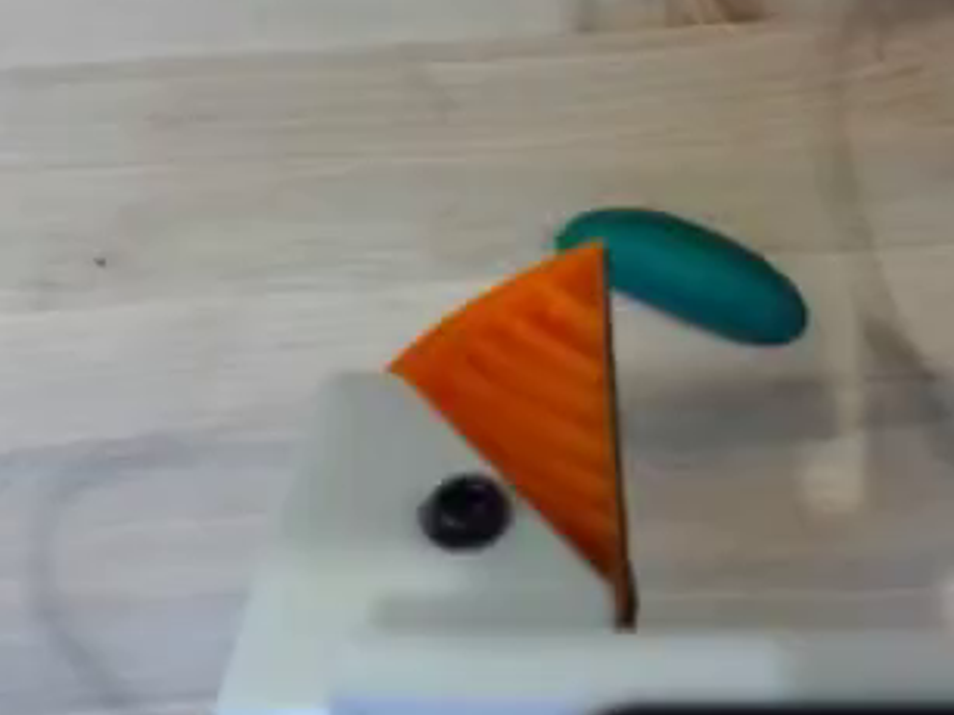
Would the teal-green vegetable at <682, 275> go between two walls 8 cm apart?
yes
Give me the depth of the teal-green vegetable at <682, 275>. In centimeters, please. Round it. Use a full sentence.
Along the camera's viewing axis, the teal-green vegetable at <682, 275> is 39 cm out.
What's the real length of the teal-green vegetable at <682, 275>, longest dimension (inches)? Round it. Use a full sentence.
The estimate for the length of the teal-green vegetable at <682, 275> is 4 in.
